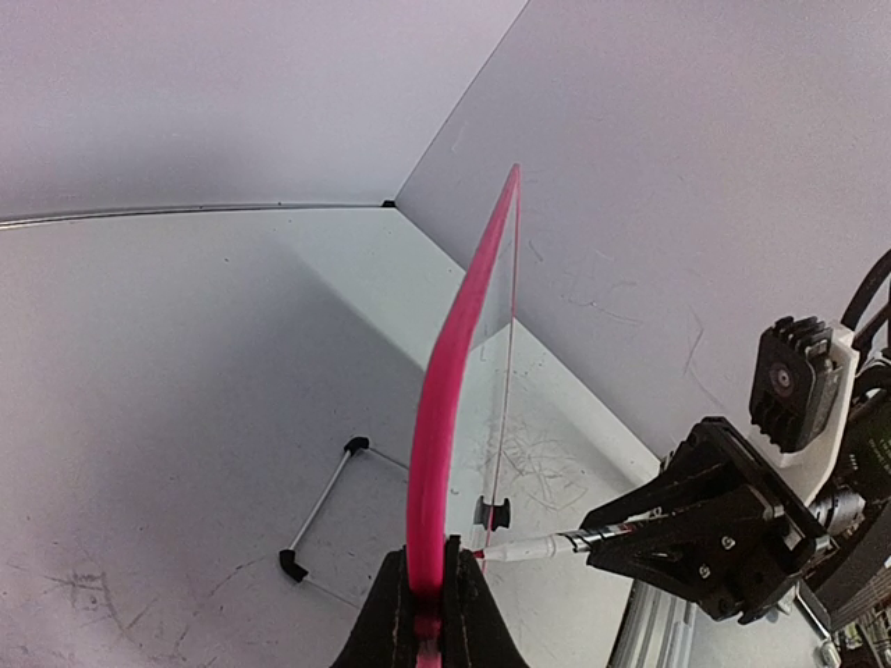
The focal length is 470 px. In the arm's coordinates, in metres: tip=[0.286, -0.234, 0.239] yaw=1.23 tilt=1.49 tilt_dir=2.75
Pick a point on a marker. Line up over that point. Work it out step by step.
Marker: pixel (579, 542)
Where the gripper would land: below the image
Gap right in the image: about 0.089 m
Gap up in the image: about 0.052 m
Image right, in the arm's axes = (cos(yaw), sin(yaw)) = (cos(1.23), sin(1.23)) = (0.334, 0.942)
Image up, in the arm's axes = (-sin(yaw), cos(yaw)) = (-0.942, 0.334)
Move = gap right * image right + gap up * image up = 0.089 * (0.334, 0.942) + 0.052 * (-0.942, 0.334) = (-0.019, 0.101) m
Target = tip + move = (0.286, -0.234) + (-0.019, 0.101) = (0.267, -0.133) m
Length of the move = sqrt((-0.019)^2 + 0.101^2) = 0.103 m
Already lined up (within 0.02 m)? 0.103 >= 0.02, so no
